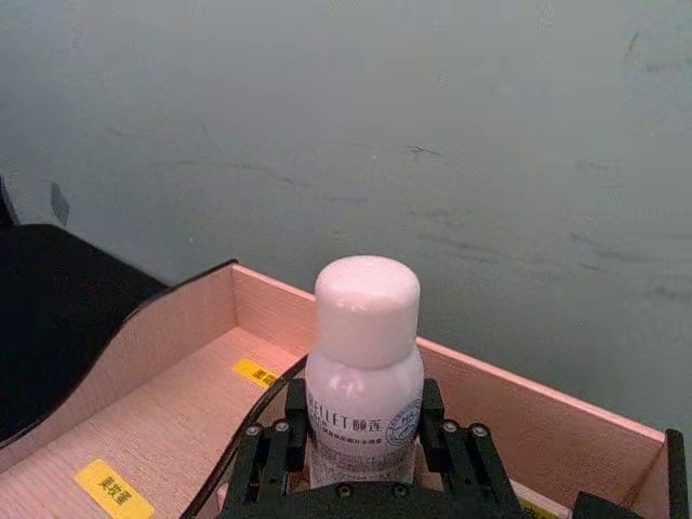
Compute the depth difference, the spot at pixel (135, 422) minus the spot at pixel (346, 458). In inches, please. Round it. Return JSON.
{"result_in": 4}

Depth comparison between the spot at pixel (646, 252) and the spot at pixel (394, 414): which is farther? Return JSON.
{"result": "spot at pixel (646, 252)"}

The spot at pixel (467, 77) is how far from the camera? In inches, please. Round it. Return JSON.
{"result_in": 10}

